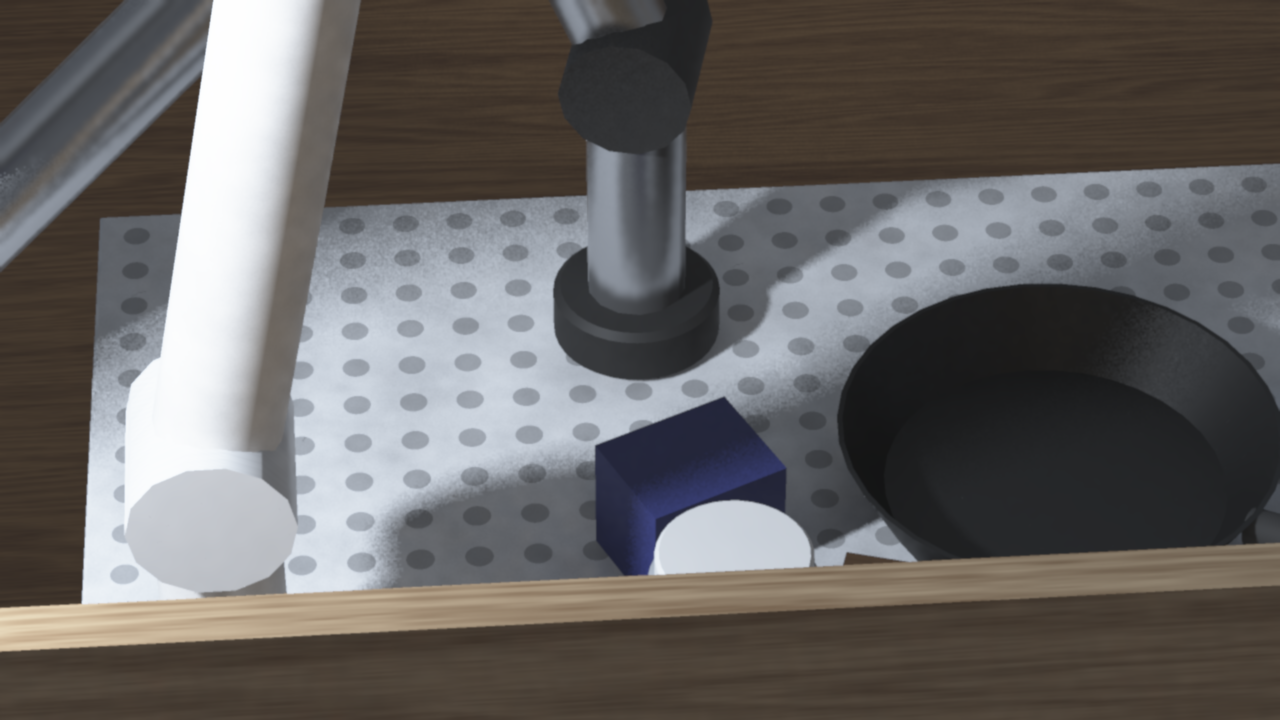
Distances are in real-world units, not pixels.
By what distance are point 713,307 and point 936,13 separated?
1.597 meters

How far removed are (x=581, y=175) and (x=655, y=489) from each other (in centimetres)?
155.2

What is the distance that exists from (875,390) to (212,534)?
1.475 feet

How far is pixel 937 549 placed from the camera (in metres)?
2.066

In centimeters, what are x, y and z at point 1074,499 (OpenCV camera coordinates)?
(23.5, 7.5, 215.4)

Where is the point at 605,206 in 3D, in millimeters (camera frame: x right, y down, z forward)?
(-19, -84, 2179)

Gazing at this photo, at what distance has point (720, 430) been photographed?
2.099 m

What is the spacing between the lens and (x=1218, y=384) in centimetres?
218.8

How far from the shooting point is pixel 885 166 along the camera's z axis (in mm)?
3607

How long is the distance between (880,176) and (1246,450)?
1459mm

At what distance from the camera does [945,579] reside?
132.4cm

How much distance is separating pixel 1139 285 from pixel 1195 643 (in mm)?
972

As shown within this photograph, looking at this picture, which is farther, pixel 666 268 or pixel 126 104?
pixel 666 268

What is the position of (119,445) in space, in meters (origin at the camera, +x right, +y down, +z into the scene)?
(-0.287, 0.047, 2.193)

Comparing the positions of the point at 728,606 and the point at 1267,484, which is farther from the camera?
the point at 1267,484

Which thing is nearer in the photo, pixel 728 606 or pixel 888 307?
pixel 728 606

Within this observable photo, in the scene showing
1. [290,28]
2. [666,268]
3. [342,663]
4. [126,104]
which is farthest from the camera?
[666,268]

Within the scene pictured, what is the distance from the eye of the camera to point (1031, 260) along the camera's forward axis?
2312 mm

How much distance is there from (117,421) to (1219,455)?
60.8 centimetres

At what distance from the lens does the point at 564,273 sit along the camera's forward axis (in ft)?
7.379

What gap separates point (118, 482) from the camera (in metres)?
2.171

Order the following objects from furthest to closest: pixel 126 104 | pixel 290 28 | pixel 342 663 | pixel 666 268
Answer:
pixel 666 268
pixel 126 104
pixel 290 28
pixel 342 663

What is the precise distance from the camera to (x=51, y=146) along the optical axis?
205.9 centimetres
